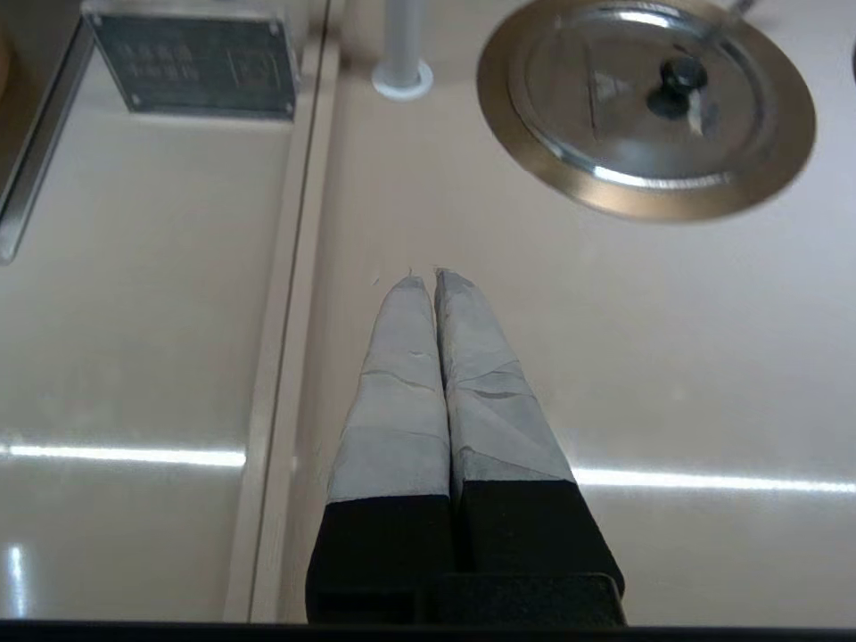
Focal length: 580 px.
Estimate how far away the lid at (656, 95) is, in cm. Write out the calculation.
Physical span ≈ 24.2 cm
Edges: (510, 95), (774, 95)
Span in pixels = 774 − 510 = 264 px
Distance from the camera = focal length × physical span / span in pixels = 580 × 24.2 / 264 = 53.2 cm
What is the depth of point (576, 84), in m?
0.54
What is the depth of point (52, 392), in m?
0.41
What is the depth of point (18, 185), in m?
0.49
